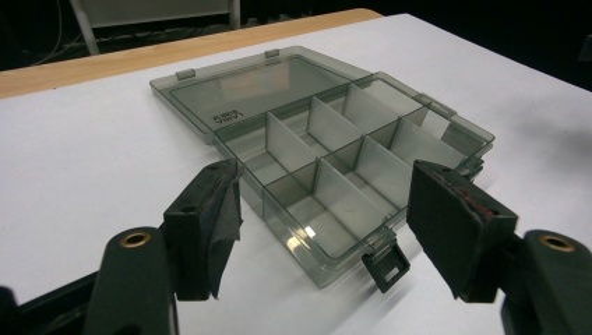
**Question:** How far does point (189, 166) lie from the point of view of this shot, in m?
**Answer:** 0.250 m

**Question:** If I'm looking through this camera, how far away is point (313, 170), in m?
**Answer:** 0.217 m

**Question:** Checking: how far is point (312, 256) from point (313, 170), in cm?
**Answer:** 6.9 cm

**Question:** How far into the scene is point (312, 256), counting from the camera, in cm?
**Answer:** 16.7 cm

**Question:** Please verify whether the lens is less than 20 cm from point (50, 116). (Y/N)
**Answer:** N

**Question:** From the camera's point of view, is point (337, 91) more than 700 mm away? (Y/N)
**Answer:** N

